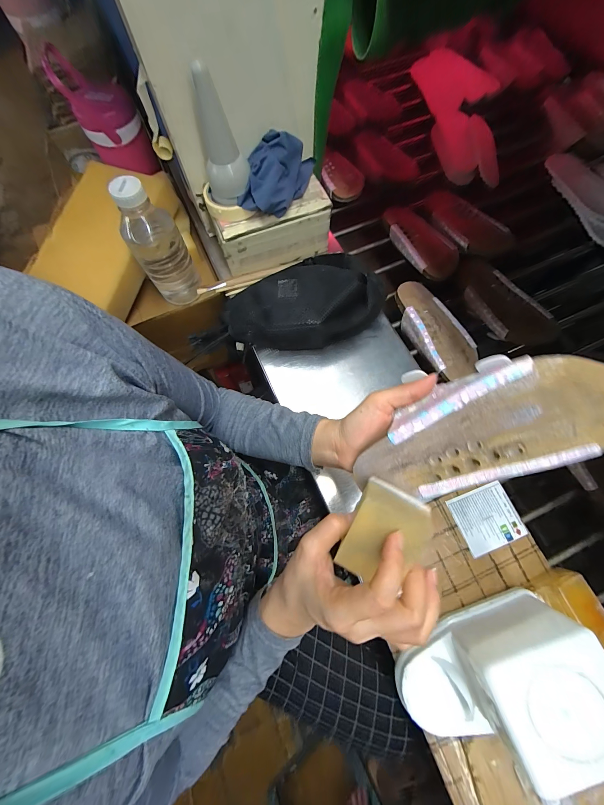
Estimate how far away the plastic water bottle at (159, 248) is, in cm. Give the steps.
Endpoints: (116, 177), (194, 301)
Actual size ≈ 25.6 cm
Size in the image = sqrt((194 - 116)^2 + (301 - 177)^2) = 146 px
Focal length ≈ 290 px
Distance from the camera = focal length * actual size / size in the image = 290 * 25.6 / 146 = 50.8 cm
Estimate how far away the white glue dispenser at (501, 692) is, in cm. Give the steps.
Endpoints: (534, 594), (534, 793)
Actual size ≈ 20.1 cm
Size in the image = 793 - 594 = 199 px
Distance from the camera = focal length * actual size / size in the image = 290 * 20.1 / 199 = 29.3 cm
